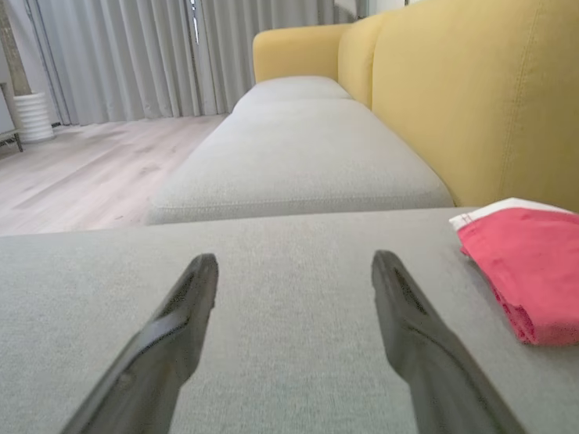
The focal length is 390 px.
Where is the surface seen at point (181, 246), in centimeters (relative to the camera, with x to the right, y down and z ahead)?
(-11.6, 3.2, 41.5)

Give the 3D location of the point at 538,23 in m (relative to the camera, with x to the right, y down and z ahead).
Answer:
(0.334, -0.260, 0.519)

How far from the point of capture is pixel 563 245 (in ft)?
0.963

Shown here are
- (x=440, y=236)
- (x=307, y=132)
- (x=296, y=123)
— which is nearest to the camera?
(x=440, y=236)

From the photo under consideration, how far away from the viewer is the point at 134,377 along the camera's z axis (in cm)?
6.7

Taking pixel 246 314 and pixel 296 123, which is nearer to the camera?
pixel 246 314

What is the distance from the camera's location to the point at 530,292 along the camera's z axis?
26.5cm

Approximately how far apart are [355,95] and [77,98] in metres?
2.991

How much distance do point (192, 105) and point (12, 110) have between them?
4.760ft

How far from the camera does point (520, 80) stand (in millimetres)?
546

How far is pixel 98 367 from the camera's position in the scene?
0.255 metres

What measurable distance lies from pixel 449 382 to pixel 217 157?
31.12 inches

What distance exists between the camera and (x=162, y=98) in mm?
3654

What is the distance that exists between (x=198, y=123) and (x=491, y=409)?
3468 mm

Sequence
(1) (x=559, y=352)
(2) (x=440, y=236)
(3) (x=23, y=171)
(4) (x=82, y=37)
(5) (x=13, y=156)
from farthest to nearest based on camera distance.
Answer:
(4) (x=82, y=37) → (5) (x=13, y=156) → (3) (x=23, y=171) → (2) (x=440, y=236) → (1) (x=559, y=352)

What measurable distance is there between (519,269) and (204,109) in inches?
145.58

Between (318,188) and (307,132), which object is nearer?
(318,188)

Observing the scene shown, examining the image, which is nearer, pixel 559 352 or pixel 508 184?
pixel 559 352

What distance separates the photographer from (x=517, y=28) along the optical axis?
543mm

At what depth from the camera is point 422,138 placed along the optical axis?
898mm

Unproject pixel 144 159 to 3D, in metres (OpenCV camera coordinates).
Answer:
(-0.873, -0.347, 2.335)

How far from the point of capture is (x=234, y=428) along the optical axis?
211 millimetres
